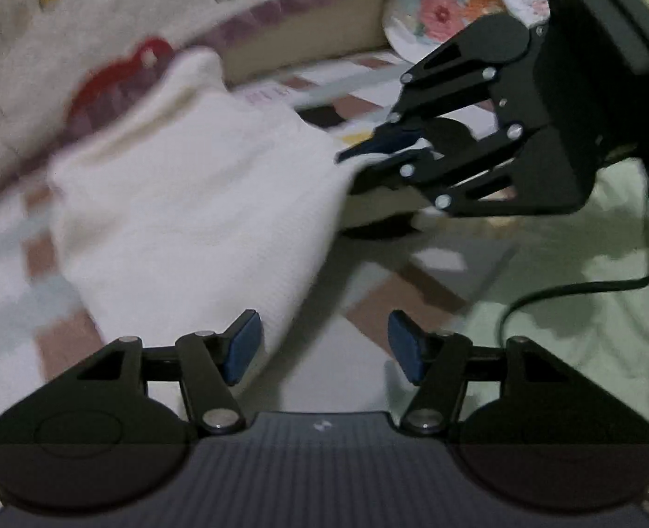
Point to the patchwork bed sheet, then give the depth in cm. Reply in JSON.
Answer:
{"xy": [433, 284], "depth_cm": 24.2}

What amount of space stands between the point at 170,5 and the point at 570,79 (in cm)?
51.3

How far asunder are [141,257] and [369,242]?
172mm

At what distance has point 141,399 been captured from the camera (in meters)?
0.064

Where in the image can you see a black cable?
(573, 289)

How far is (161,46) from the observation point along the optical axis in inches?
15.92

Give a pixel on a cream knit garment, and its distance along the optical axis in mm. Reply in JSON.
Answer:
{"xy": [186, 209], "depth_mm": 250}

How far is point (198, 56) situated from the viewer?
42.5cm

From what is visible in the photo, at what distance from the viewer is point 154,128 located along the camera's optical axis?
36.5cm

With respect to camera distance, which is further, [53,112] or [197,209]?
[53,112]

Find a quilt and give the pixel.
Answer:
(37, 18)

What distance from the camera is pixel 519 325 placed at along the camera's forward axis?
214mm

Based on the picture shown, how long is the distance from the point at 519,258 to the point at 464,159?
0.138 metres

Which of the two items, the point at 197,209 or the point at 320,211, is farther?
the point at 197,209

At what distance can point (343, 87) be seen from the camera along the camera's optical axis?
1.649 feet

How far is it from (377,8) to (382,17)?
2.9 cm

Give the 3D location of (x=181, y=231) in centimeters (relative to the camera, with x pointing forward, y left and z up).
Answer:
(24.0, 10.4, 2.2)

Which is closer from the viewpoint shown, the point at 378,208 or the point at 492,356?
the point at 492,356

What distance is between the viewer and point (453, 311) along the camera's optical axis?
0.227m

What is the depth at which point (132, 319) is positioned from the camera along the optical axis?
20.6 cm

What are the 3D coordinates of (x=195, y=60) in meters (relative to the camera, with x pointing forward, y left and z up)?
(0.419, 0.186, 0.290)
